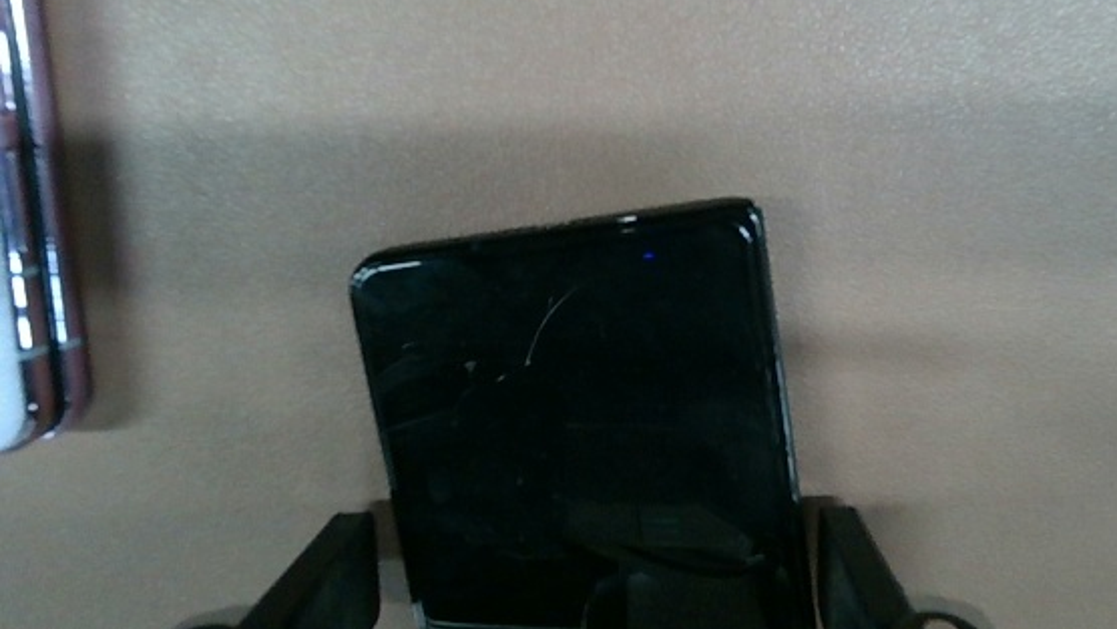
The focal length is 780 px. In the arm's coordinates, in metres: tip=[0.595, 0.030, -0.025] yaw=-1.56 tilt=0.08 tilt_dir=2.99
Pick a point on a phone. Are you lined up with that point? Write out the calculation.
Phone: at (577, 390)
Spot straight below the gripper: (600, 528)
Error right in the picture ≈ -0.001 m
Error up in the picture ≈ 0.042 m
Picture right, in the arm's axes = (cos(yaw), sin(yaw)) = (cos(-1.56), sin(-1.56)) = (0.011, -1.000)
Picture up, in the arm's axes = (-sin(yaw), cos(yaw)) = (1.000, 0.011)
Move = error right × picture right + error up × picture up = -0.001 × (0.011, -1.000) + 0.042 × (1.000, 0.011) = (0.042, 0.001) m
New position = tip + move = (0.595, 0.030) + (0.042, 0.001) = (0.637, 0.031) m
Distance to move = √(0.042² + 0.001²) = 0.042 m
Lined up (within 0.02 m)? 0.042 ≥ 0.02, so no
